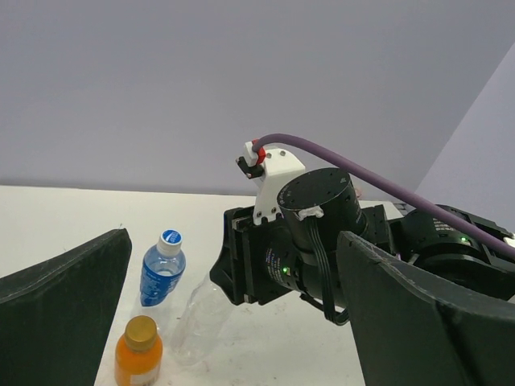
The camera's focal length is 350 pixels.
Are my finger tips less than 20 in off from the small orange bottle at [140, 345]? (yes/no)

Yes

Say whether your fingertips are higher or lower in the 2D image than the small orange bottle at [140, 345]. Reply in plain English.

The fingertips are higher in the 2D image.

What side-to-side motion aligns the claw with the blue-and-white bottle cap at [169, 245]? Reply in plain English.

Laterally, the blue-and-white bottle cap at [169, 245] lies away from the gripper tips by 9.3 cm left.

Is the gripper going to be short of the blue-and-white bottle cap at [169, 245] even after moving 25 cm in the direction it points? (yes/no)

No

